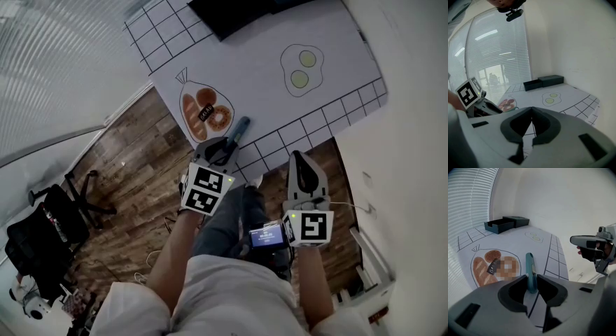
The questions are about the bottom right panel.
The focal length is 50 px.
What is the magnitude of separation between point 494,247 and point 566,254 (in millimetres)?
665

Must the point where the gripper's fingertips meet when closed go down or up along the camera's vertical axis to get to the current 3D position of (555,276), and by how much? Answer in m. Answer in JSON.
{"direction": "down", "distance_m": 0.020}

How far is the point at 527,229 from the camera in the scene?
14.87 inches

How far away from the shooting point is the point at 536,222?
0.471 meters

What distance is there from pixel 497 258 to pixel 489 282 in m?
0.068

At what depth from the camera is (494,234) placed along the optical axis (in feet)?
0.683

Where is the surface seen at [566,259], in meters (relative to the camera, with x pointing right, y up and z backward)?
(0.440, -0.099, -0.563)

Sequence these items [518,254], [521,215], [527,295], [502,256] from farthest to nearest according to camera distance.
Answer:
[521,215] > [518,254] > [502,256] > [527,295]

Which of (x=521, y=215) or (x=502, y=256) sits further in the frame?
(x=521, y=215)

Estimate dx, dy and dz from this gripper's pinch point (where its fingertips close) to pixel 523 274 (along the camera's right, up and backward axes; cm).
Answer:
(-2.6, -0.2, -0.4)

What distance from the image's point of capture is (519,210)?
448 millimetres

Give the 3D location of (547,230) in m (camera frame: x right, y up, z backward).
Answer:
(0.166, 0.226, -0.478)

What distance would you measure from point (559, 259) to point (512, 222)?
1.134ft

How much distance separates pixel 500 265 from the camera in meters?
0.113

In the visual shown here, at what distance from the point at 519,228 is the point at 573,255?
65.1cm

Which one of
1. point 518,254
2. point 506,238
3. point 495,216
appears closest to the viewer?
point 518,254

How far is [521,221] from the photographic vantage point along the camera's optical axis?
35.6 cm

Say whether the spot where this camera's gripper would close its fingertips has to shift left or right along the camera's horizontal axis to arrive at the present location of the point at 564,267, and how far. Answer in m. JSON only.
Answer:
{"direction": "right", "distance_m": 0.117}

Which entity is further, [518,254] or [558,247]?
[558,247]

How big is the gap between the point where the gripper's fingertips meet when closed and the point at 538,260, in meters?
0.062

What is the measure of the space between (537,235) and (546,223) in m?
0.228

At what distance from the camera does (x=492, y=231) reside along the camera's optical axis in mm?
214

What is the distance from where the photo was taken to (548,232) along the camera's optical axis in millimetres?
479

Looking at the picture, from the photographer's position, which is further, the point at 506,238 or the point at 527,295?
the point at 506,238

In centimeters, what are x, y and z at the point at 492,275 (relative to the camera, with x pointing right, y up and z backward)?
(-8.8, -5.4, -8.8)

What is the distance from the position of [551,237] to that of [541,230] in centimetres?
13.9

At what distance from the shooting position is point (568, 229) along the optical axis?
1.314 feet
